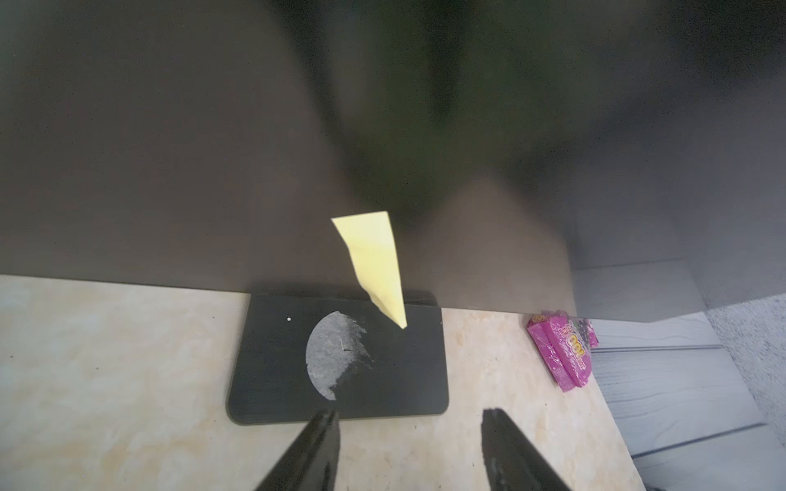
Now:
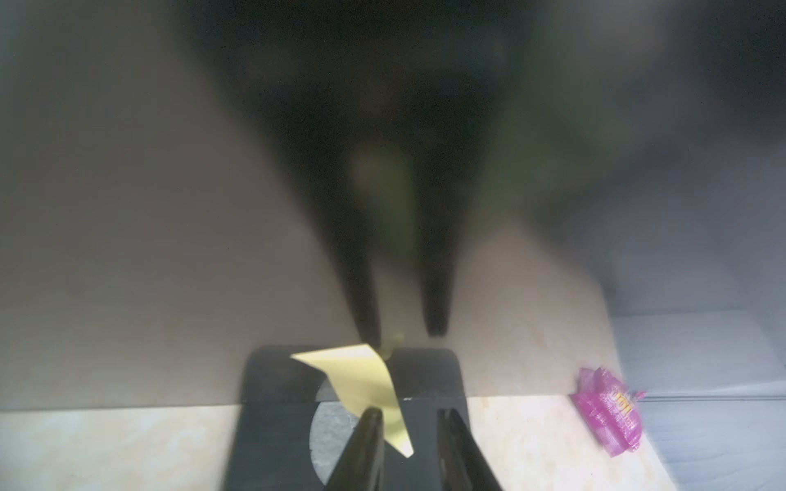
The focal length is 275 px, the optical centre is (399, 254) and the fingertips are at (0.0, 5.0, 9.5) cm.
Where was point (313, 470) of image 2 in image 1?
[309, 379]
